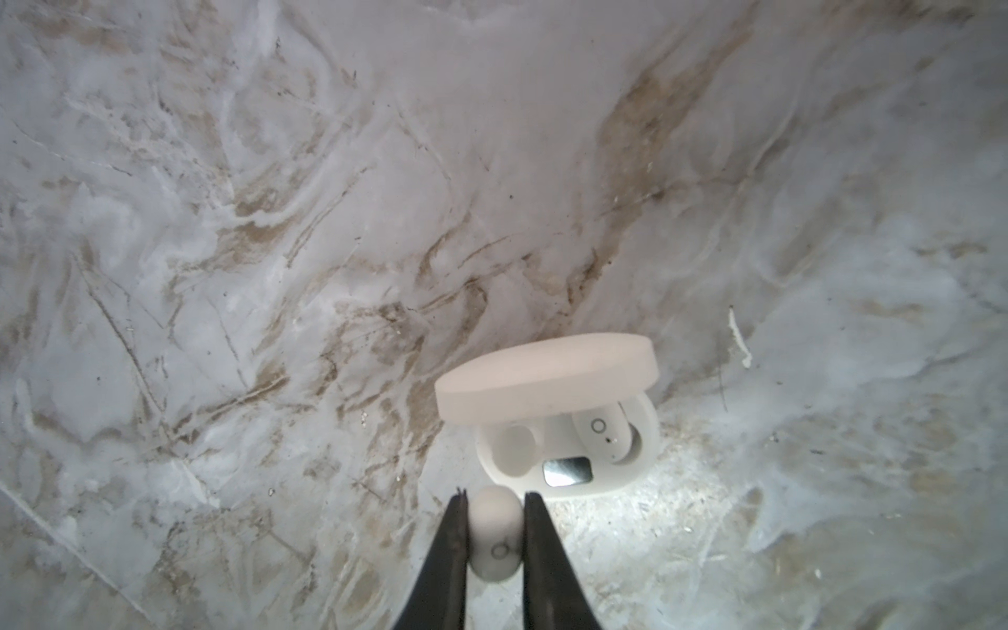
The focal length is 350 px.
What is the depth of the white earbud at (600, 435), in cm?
10.5
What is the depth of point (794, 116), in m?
0.106
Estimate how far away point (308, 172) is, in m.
0.147
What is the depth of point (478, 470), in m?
0.141
